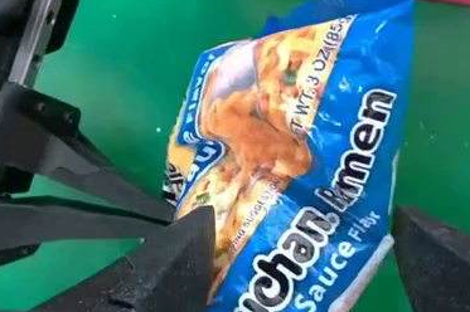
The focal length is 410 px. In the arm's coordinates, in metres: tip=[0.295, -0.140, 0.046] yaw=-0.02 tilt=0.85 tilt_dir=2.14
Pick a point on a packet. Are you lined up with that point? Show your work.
Packet: at (284, 145)
Going straight down, the gripper lands at: (313, 229)
Offset right in the picture ≈ -0.004 m
Offset up in the picture ≈ 0.022 m
Picture right, in the arm's axes = (cos(yaw), sin(yaw)) = (cos(-0.02), sin(-0.02)) = (1.000, -0.020)
Picture up, in the arm's axes = (-sin(yaw), cos(yaw)) = (0.020, 1.000)
Move = offset right × picture right + offset up × picture up = -0.004 × (1.000, -0.020) + 0.022 × (0.020, 1.000) = (-0.004, 0.022) m
Target = tip + move = (0.295, -0.140) + (-0.004, 0.022) = (0.291, -0.118) m
Length of the move = √((-0.004)² + 0.022²) = 0.022 m
Lined up (within 0.02 m)? 0.022 ≥ 0.02, so no
